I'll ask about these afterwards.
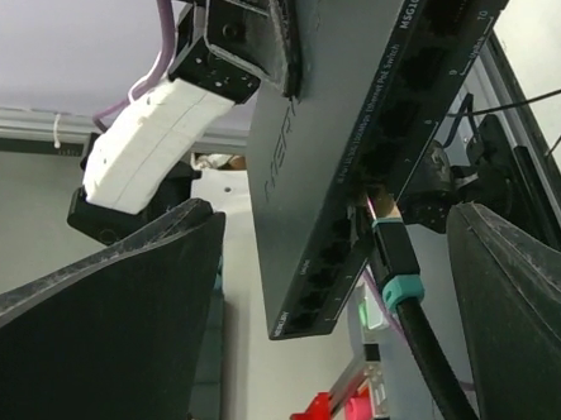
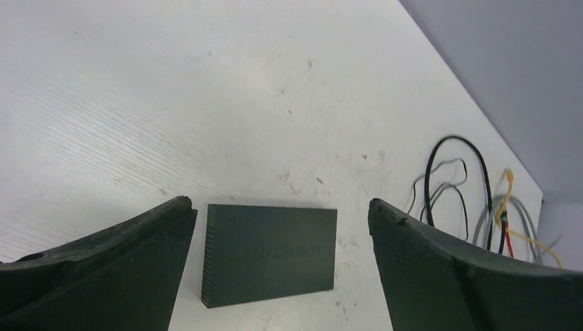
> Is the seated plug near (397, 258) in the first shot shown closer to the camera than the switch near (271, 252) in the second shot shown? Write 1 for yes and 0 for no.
1
